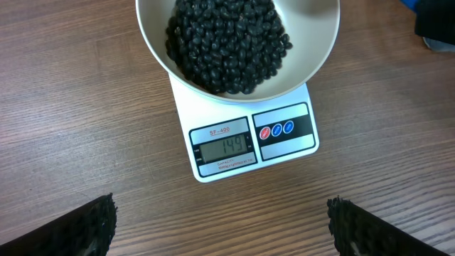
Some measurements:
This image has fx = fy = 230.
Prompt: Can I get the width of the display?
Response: 2.1 cm

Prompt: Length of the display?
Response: 5.1 cm

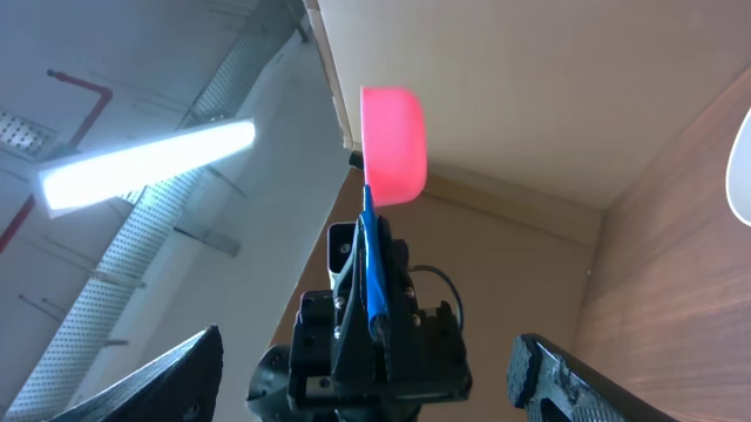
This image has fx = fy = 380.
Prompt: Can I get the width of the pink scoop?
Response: 3.5 cm

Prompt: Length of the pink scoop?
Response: 6.6 cm

